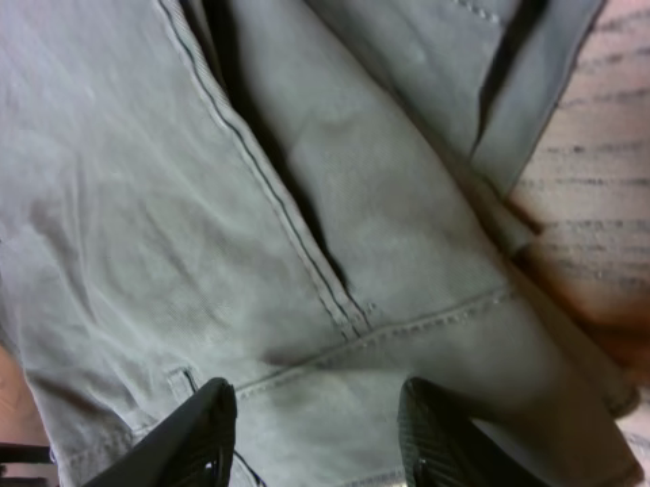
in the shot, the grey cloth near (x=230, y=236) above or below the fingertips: Above.
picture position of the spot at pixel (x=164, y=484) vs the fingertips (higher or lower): Lower.
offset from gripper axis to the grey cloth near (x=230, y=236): Left by 26 millimetres / up by 16 millimetres.
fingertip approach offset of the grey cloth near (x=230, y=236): 52 millimetres.
